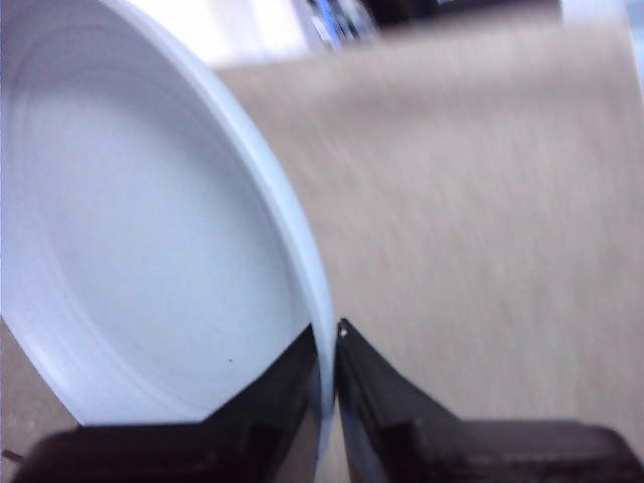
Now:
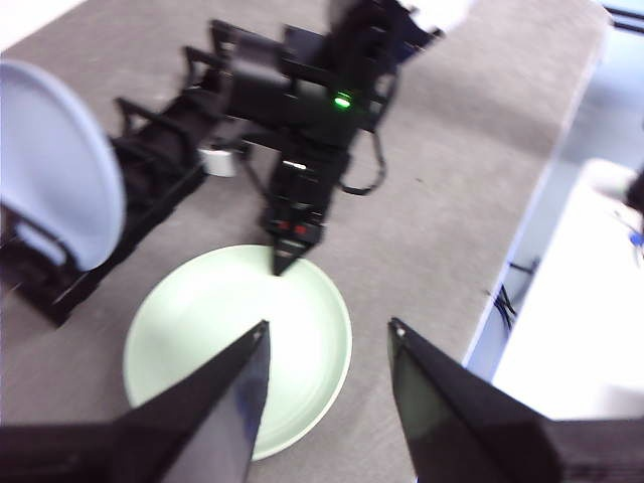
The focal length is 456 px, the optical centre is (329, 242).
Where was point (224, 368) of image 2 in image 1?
on the gripper
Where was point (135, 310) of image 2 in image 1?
out of view
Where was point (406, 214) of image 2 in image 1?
[511, 378]
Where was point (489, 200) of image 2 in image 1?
[618, 321]
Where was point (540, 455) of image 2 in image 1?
on the gripper
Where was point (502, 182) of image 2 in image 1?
[621, 288]
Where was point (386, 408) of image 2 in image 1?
out of view
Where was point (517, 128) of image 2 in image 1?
[600, 207]
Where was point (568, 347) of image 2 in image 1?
out of view
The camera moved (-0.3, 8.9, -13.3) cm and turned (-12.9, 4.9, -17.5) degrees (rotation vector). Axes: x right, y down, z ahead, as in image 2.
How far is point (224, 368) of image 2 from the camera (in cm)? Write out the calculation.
Match in image 1: it moves with the camera, so can't triangulate
Depth by eye ≈ 9.9 cm
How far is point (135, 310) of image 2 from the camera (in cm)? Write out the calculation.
Match in image 1: out of view, so can't triangulate
Depth by eye ≈ 46.5 cm
